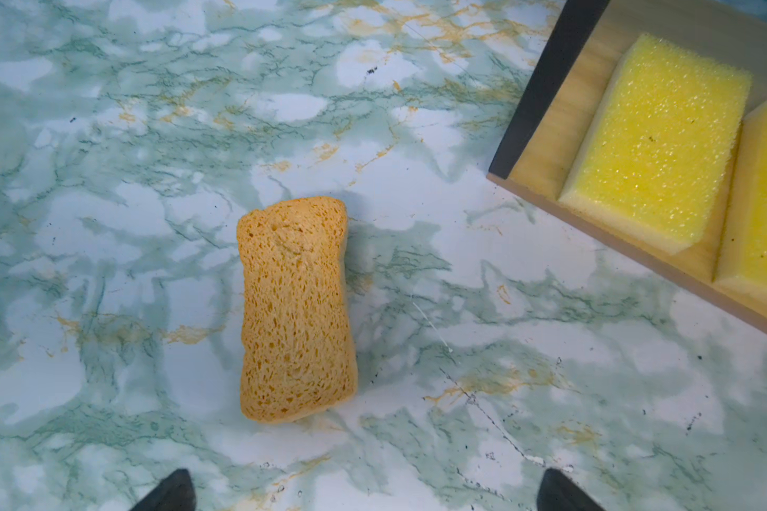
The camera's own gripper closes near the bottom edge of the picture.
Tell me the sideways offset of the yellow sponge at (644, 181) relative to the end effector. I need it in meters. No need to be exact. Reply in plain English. The sideways correction needed to align the end effector with the yellow sponge at (644, 181) is 0.16 m to the right.
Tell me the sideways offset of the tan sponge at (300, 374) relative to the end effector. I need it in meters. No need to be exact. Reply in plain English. The sideways correction needed to align the end effector with the tan sponge at (300, 374) is 0.03 m to the left.
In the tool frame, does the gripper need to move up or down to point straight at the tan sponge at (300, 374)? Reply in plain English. For pointing at the tan sponge at (300, 374), the required vertical shift in the gripper frame is down.
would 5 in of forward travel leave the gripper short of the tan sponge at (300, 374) No.
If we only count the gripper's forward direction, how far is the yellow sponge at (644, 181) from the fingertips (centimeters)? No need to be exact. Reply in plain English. Along the tool axis, the yellow sponge at (644, 181) sits beyond the tool tip by 13 cm.
